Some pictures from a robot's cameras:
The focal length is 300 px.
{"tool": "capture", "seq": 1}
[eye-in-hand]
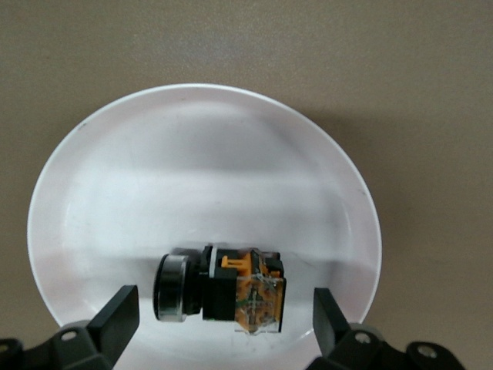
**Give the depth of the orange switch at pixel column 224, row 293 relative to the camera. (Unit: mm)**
149

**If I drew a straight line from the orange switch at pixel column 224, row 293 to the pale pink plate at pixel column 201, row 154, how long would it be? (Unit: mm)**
72

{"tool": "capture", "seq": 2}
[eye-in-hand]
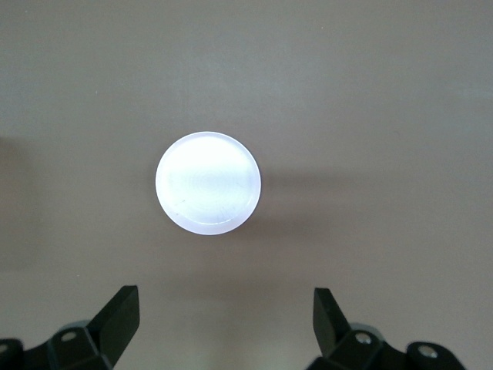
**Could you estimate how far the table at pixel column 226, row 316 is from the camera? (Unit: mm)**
592

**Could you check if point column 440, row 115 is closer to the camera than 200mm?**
No.

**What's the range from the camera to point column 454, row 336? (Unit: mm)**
598

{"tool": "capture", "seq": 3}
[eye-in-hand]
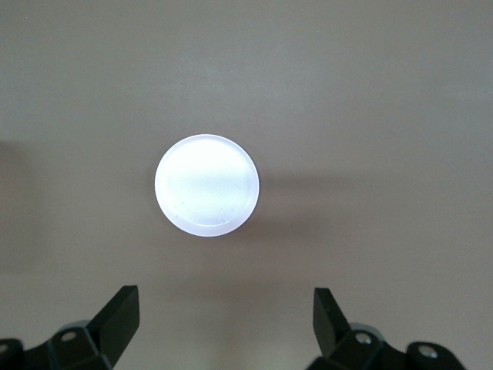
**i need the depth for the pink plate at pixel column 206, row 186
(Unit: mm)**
545

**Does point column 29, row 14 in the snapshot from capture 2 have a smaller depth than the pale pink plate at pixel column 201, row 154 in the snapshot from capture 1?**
No.

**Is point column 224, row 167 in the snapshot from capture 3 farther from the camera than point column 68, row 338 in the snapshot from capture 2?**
Yes.

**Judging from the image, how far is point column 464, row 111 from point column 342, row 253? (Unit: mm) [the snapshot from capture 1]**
95

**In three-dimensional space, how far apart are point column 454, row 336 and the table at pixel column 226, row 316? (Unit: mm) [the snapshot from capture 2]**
464

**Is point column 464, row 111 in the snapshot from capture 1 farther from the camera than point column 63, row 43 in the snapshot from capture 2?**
No.

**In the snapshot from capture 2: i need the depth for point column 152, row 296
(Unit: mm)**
584

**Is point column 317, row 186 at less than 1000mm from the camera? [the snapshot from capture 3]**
Yes.

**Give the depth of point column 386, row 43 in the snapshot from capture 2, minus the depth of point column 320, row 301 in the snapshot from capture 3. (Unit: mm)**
363

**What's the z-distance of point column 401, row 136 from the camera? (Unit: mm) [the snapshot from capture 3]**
531

